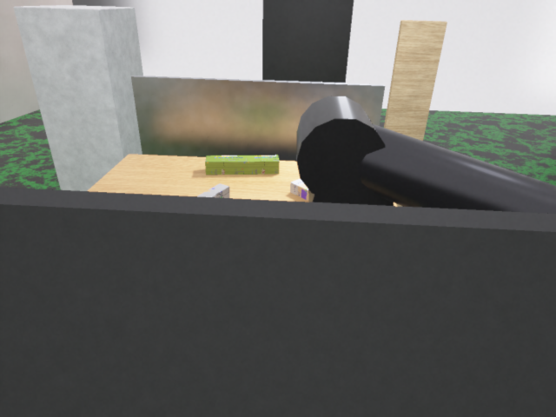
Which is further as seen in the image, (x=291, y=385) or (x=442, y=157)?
(x=442, y=157)

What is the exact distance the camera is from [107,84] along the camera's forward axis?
2.36m

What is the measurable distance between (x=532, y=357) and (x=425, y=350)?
2.51 inches

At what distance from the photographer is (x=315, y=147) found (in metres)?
0.45

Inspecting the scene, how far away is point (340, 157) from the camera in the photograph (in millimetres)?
459

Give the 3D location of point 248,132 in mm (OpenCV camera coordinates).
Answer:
(-93, -243, 1257)

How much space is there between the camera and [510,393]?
0.833ft

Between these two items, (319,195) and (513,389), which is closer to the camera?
(513,389)

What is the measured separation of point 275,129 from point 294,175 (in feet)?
0.80

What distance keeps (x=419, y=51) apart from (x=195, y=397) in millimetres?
2128

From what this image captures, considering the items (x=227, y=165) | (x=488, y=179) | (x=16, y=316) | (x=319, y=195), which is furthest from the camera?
(x=227, y=165)

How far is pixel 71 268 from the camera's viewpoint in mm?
226

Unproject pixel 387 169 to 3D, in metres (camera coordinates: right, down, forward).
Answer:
(0.124, -0.044, 0.448)

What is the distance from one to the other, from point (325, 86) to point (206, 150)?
0.43 metres

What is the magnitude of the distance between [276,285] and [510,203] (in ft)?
0.97

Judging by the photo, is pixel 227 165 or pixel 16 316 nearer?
pixel 16 316

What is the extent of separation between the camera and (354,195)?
48.1 cm

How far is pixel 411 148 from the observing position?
445mm

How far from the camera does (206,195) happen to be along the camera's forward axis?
2.600 ft

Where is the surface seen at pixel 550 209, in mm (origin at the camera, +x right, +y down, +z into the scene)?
(267, 1, 386)

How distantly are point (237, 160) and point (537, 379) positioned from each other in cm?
88.3

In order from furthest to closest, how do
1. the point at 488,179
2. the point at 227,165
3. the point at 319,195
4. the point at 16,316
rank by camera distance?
1. the point at 227,165
2. the point at 319,195
3. the point at 488,179
4. the point at 16,316

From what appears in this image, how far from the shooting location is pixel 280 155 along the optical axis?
128.8 cm
